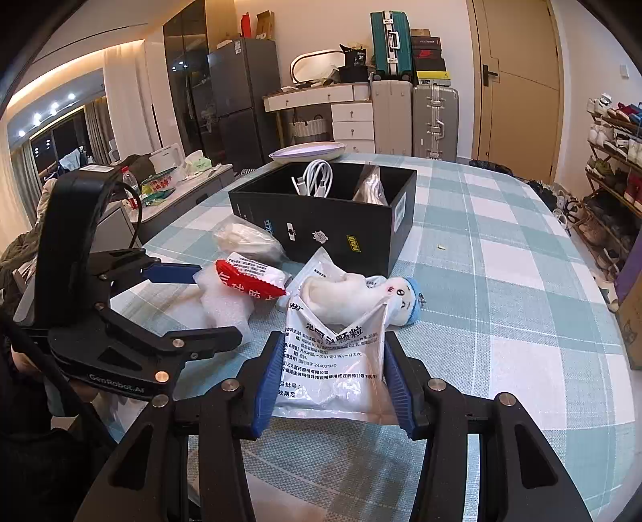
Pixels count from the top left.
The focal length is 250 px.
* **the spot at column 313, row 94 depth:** 1.607 m
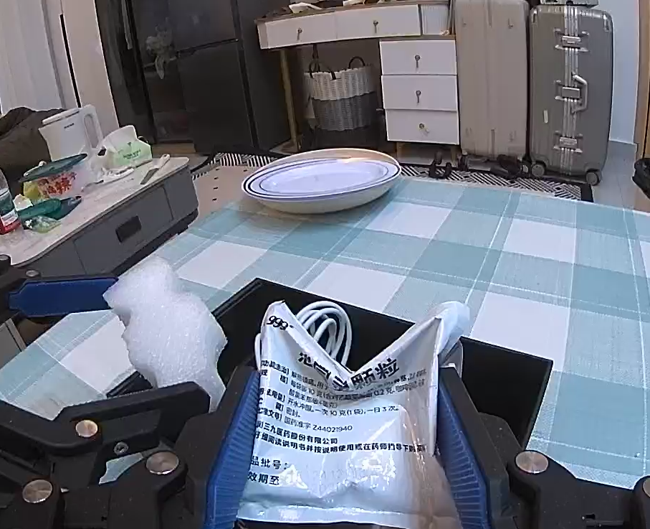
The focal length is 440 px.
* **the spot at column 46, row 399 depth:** 0.292 m
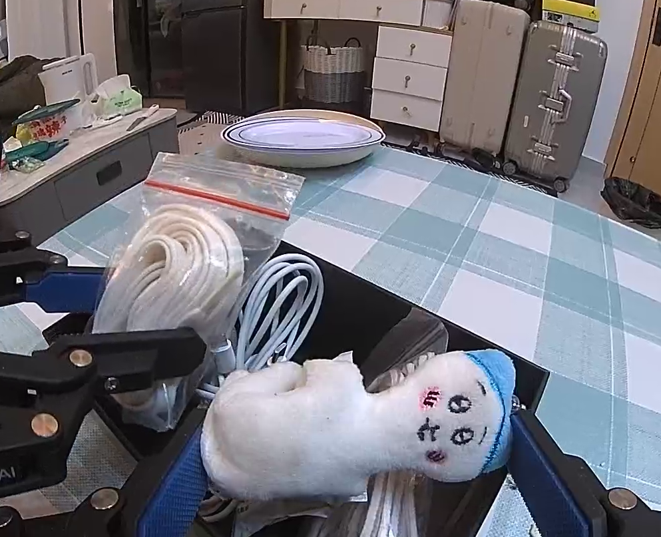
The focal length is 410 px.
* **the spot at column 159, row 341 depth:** 0.123 m
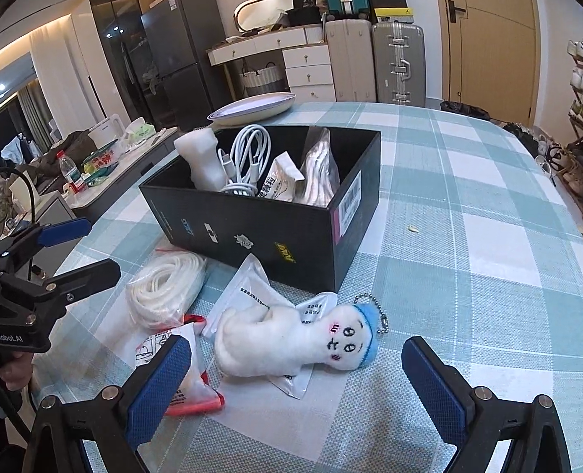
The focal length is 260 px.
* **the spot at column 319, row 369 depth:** 0.137 m
